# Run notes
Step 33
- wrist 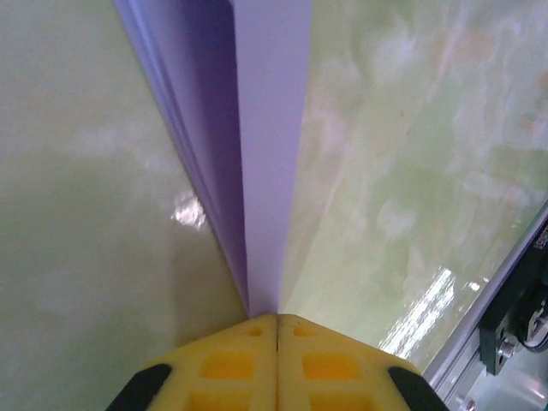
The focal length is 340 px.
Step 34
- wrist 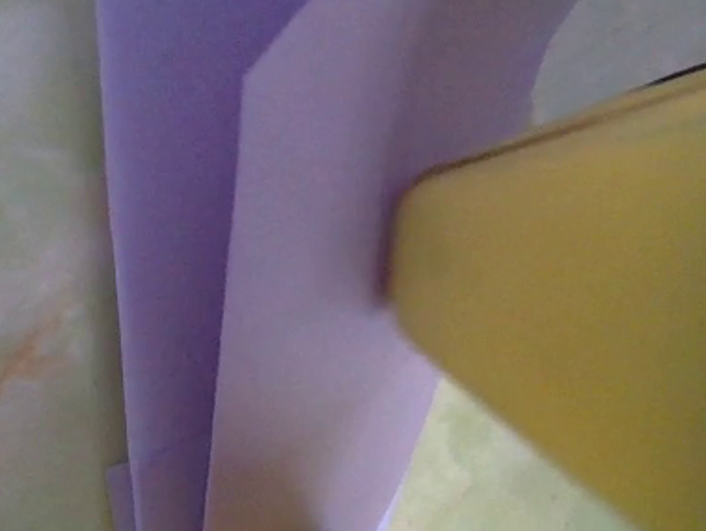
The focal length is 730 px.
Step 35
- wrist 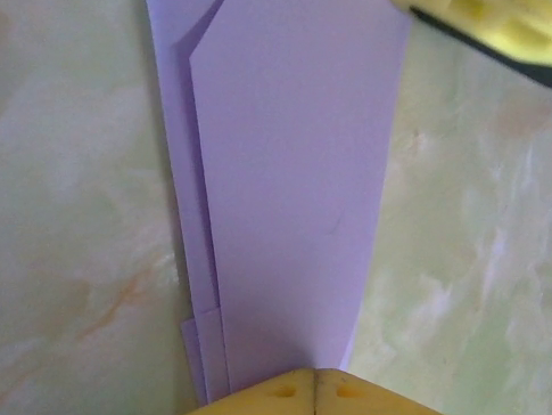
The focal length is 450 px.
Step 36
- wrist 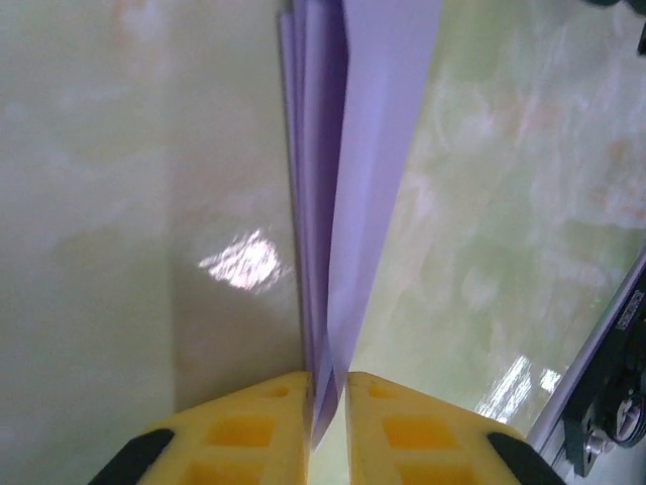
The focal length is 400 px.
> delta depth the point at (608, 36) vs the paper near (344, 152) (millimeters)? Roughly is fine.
around 91 millimetres
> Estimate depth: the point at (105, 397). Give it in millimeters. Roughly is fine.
around 65 millimetres
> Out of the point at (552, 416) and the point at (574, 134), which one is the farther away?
the point at (552, 416)
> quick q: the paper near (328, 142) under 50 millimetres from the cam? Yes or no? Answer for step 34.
no
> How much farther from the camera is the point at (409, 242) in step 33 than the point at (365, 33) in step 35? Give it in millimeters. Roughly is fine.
38 millimetres
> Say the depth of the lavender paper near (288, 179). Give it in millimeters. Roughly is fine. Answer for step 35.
around 86 millimetres
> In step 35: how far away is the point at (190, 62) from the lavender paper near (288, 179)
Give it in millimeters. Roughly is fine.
around 27 millimetres
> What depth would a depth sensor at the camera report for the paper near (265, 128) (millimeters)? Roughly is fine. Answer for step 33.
around 76 millimetres
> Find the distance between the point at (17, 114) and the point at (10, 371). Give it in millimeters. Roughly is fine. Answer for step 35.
around 34 millimetres
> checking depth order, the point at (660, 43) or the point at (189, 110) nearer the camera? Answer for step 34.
the point at (189, 110)
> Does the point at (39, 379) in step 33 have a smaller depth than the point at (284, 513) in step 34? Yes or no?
yes
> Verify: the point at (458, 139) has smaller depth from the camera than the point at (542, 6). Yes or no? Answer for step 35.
no
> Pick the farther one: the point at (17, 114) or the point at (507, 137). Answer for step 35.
the point at (507, 137)
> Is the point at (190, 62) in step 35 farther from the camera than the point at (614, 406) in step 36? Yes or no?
no
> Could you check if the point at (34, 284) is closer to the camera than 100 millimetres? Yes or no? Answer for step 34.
yes
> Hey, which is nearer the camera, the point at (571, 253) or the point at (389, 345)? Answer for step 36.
the point at (389, 345)
